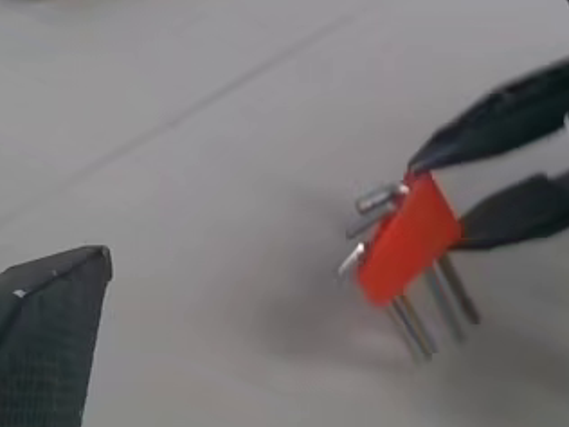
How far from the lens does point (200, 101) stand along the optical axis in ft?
1.207

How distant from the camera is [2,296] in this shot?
0.248 ft

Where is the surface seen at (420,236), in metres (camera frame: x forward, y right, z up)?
(0.228, 0.044, -0.008)

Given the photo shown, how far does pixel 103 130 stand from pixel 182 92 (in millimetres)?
53

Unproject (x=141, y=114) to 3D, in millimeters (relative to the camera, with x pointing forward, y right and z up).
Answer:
(353, -71, 49)

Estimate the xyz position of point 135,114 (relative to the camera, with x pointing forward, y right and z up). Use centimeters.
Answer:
(35.3, -7.3, 4.9)

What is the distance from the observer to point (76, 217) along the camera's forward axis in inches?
11.39

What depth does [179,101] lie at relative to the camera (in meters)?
0.366

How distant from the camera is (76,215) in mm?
290

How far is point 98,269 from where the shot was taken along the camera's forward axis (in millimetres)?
96

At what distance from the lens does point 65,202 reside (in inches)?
11.65

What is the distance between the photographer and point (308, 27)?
1.478ft

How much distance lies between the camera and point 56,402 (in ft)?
0.262
